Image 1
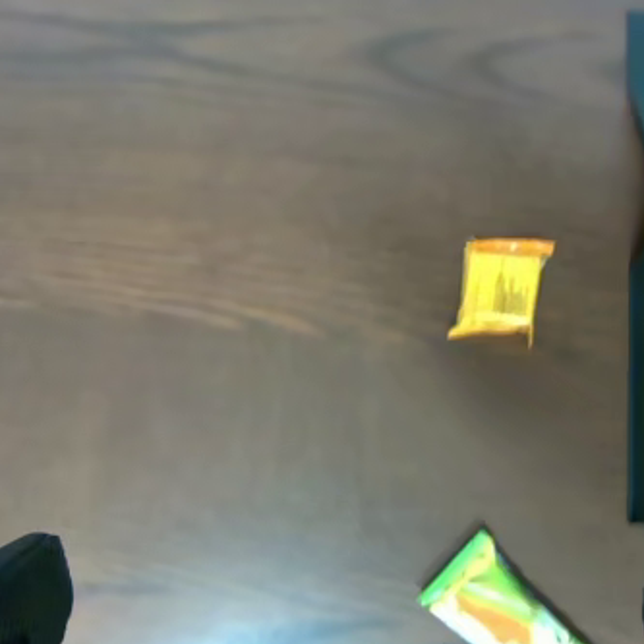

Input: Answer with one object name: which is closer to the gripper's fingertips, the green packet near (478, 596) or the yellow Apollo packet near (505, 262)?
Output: The green packet
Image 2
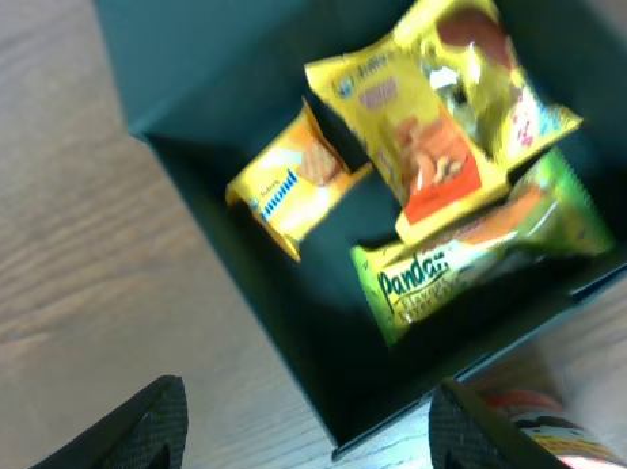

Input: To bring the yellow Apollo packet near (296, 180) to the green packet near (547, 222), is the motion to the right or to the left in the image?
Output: Right
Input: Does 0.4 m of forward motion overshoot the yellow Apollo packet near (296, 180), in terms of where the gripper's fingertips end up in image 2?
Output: Yes
